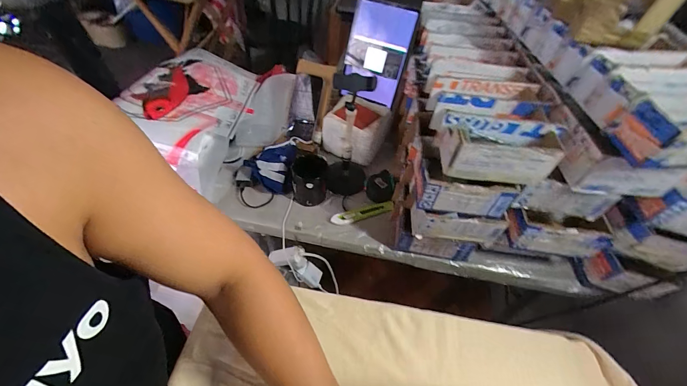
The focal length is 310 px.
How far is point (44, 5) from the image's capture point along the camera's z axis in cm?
68.4

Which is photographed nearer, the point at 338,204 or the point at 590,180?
the point at 590,180

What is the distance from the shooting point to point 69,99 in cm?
18.8

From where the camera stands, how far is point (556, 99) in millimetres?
549

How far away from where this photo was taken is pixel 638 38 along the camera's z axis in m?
0.46

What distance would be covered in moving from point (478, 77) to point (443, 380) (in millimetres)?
510

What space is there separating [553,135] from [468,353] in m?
0.36

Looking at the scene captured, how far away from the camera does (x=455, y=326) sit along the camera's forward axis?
17.93 inches

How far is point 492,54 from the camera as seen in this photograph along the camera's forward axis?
0.64 meters

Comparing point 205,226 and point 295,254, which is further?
point 295,254

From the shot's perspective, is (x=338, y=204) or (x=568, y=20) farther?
(x=338, y=204)

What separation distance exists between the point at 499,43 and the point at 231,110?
669mm

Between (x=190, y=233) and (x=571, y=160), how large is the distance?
1.820ft

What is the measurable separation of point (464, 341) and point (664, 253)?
45.5 cm

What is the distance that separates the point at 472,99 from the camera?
518 mm

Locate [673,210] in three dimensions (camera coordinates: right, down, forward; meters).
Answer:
(0.540, 0.029, 0.510)

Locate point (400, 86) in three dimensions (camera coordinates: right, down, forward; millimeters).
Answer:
(155, -292, 852)

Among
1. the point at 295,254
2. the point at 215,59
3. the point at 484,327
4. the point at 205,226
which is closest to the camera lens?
the point at 205,226

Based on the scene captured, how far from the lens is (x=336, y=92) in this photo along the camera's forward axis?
0.90 metres

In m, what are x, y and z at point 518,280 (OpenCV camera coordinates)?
(0.382, 0.191, 0.680)

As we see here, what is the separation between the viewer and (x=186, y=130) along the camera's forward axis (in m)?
0.73

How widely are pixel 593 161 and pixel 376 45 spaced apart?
572 millimetres

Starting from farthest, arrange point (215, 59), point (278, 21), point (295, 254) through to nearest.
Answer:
point (278, 21) → point (215, 59) → point (295, 254)
